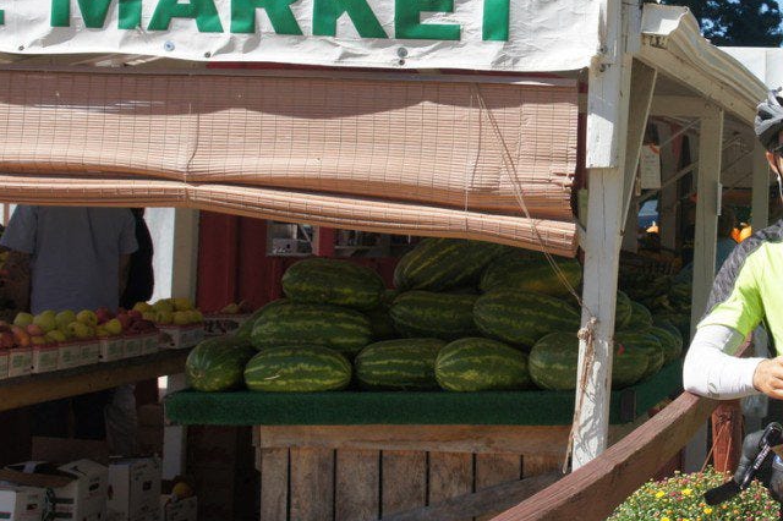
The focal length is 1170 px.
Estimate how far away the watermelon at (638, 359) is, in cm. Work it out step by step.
Endpoints: (627, 331), (627, 386)
Real size ≈ 29.4 cm
Size in pixels = 386 - 331 = 55 px
Distance from the camera = focal length × real size / size in pixels = 1170 × 29.4 / 55 = 625.4 cm
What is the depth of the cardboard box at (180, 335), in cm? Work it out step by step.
Endpoints: (159, 339), (204, 336)
Real size ≈ 28.6 cm
Size in pixels = √((204 - 159)² + (339 - 336)²) = 45 px
Distance from the camera = focal length × real size / size in pixels = 1170 × 28.6 / 45 = 743.6 cm
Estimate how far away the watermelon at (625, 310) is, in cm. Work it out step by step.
Endpoints: (623, 291), (622, 329)
Real size ≈ 21.5 cm
Size in pixels = √((623 - 622)² + (329 - 291)²) = 38 px
Distance from the camera = focal length × real size / size in pixels = 1170 × 21.5 / 38 = 662.0 cm
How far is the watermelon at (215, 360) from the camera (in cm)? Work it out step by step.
Endpoints: (188, 355), (253, 354)
Real size ≈ 31.4 cm
Size in pixels = √((253 - 188)² + (355 - 354)²) = 65 px
Distance from the camera = focal length × real size / size in pixels = 1170 × 31.4 / 65 = 565.2 cm
